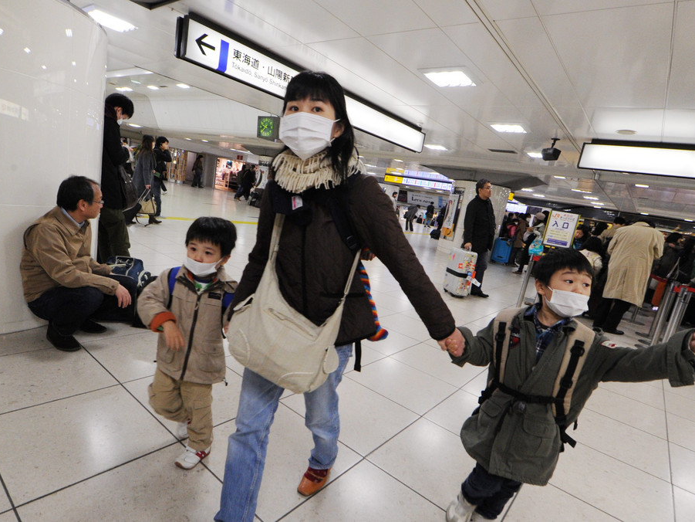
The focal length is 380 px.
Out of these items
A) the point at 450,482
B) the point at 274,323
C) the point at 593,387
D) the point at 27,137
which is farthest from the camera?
the point at 27,137

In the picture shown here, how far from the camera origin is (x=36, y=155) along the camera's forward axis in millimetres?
2836

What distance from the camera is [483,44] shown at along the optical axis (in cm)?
378

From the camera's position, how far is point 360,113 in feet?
20.8

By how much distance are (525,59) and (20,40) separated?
432cm

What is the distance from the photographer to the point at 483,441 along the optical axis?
5.00ft

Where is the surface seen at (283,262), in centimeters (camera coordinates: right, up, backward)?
(-22, -1, -131)

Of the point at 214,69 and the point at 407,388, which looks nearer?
the point at 407,388

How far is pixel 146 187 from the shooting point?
21.1ft

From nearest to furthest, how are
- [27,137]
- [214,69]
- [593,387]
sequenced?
[593,387], [27,137], [214,69]

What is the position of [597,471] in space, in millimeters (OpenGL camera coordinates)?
(1506, -1265, -2202)

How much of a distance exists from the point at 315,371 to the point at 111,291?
2.25m

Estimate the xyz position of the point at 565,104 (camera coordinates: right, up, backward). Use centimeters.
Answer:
(298, 213, -501)

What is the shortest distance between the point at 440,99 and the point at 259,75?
273cm

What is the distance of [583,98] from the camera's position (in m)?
4.69

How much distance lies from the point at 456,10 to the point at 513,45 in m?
0.83

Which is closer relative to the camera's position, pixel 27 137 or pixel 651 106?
pixel 27 137

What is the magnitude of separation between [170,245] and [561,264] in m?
6.16

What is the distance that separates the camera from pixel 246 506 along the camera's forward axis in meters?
1.34

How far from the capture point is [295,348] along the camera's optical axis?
3.97 feet

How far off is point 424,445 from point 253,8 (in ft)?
14.5

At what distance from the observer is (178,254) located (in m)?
5.84

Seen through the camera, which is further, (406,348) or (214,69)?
(214,69)
